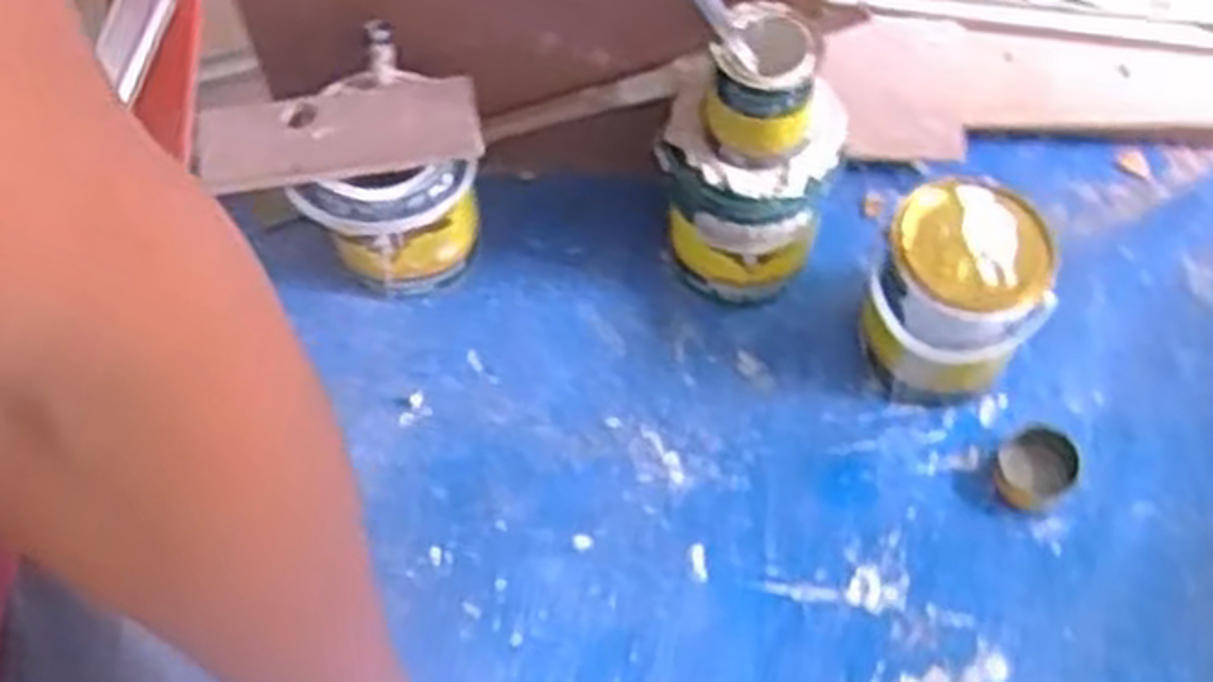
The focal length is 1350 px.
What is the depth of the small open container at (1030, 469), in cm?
141.5
